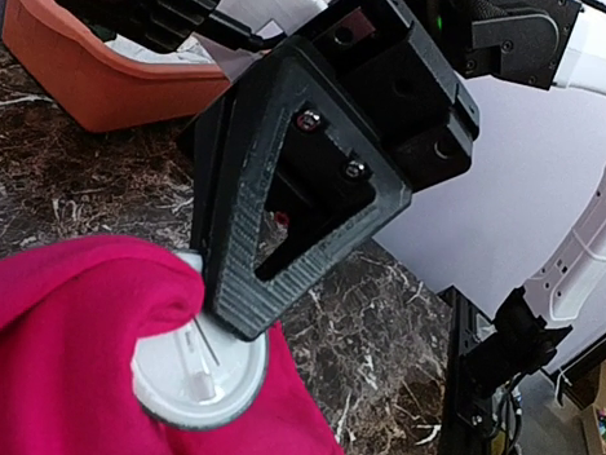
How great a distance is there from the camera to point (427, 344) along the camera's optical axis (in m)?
0.534

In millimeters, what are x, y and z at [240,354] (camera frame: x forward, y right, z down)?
(104, -15, 31)

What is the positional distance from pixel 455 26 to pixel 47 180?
13.42 inches

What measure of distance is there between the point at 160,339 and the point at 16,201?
0.991ft

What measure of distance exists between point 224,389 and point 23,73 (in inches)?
19.75

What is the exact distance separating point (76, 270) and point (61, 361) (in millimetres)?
19

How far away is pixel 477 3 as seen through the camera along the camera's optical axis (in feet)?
0.591

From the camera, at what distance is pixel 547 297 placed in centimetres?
42.2

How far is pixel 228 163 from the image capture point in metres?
0.118

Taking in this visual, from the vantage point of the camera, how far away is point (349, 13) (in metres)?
0.129

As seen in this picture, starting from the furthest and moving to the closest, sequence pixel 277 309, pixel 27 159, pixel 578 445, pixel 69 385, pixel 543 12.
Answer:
pixel 578 445, pixel 27 159, pixel 543 12, pixel 277 309, pixel 69 385

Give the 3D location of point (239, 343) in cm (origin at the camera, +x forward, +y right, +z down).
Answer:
(10.6, -1.6, 2.8)

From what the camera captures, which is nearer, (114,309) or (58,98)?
(114,309)

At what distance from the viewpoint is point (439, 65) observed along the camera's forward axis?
13.1 centimetres

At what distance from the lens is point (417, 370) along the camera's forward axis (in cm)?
48.0

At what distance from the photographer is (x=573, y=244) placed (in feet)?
1.297

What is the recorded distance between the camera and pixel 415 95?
0.132m

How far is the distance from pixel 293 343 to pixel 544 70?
30.1 cm

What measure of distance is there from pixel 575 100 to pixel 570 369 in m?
0.482

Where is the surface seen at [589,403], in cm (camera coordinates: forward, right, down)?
(67.1, 54.4, 32.9)

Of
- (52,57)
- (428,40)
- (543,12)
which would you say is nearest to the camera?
(428,40)

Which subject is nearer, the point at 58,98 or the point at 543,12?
the point at 543,12
